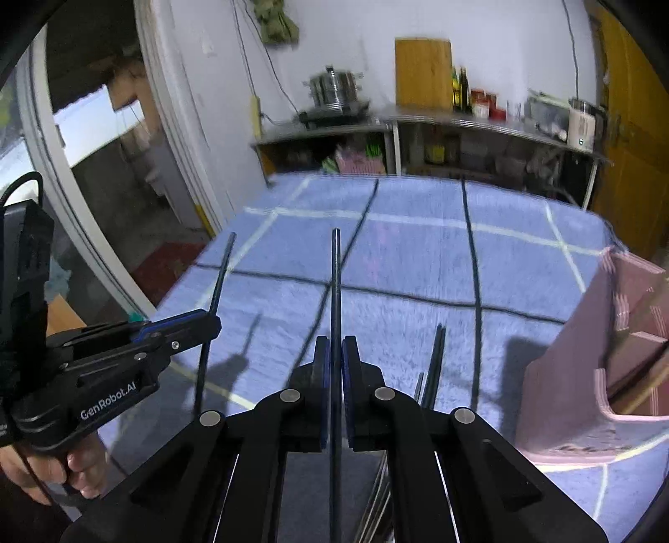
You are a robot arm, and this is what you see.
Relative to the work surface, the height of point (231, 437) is 13.9 centimetres.
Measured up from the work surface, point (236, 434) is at 13.9 centimetres.
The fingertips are 9.4 centimetres off the work surface.
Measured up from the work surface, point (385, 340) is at 0.0 centimetres.
